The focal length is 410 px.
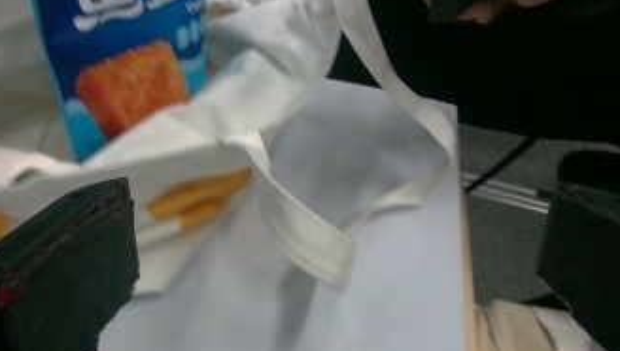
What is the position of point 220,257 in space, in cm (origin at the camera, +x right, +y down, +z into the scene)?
(-6.3, 5.8, 28.4)

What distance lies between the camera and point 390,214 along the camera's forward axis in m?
0.33

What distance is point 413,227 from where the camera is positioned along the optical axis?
325mm

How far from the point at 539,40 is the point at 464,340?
0.722 feet

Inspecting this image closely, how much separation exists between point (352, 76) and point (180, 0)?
9.27 inches

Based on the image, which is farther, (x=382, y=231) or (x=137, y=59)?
(x=382, y=231)

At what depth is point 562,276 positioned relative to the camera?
0.236 ft

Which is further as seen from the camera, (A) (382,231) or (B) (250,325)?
(A) (382,231)

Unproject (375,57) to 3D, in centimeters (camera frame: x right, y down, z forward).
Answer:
(4.6, -8.5, 29.7)

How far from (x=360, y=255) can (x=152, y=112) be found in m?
0.18

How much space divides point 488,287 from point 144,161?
1056 millimetres

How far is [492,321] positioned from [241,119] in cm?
26.5

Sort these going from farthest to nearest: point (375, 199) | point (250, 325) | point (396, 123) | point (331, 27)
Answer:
point (396, 123)
point (375, 199)
point (331, 27)
point (250, 325)

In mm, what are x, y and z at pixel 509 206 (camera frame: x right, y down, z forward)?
(610, 96, 1270)

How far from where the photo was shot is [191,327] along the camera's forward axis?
0.25 meters

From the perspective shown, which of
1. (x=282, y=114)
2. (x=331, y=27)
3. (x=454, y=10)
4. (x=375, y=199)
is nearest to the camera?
(x=454, y=10)

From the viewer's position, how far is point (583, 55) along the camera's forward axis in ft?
1.00

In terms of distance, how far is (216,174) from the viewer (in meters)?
0.26

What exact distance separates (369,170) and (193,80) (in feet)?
0.55

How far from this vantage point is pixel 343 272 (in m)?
0.19

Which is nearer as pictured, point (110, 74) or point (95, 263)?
point (95, 263)

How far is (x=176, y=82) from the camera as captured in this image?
302 millimetres

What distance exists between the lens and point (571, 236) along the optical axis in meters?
0.07
